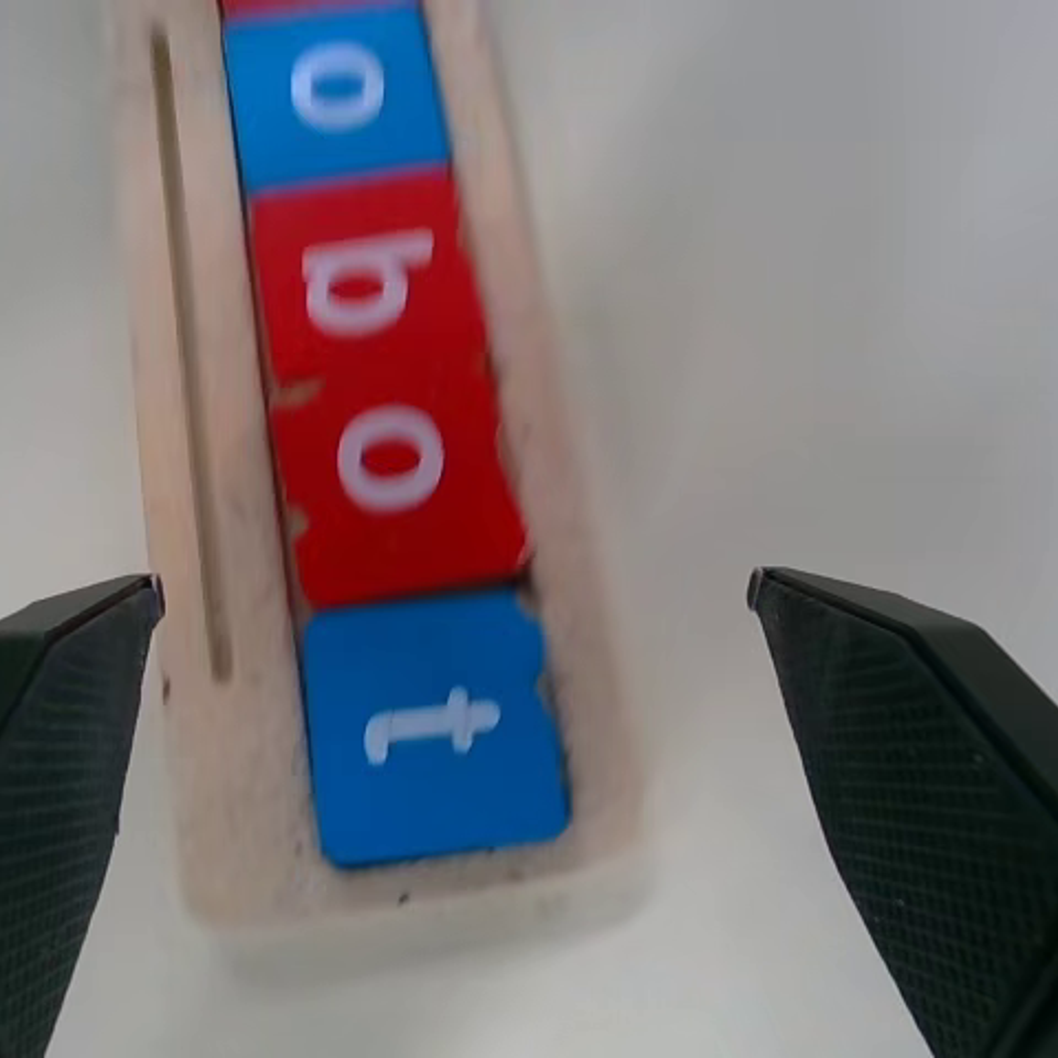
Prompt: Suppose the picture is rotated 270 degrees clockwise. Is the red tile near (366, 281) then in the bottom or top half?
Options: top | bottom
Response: bottom

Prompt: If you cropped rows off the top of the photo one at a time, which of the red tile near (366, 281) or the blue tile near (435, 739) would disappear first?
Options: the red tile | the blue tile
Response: the red tile

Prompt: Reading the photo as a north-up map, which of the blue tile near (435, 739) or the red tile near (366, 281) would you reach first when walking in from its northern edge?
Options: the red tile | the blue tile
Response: the red tile

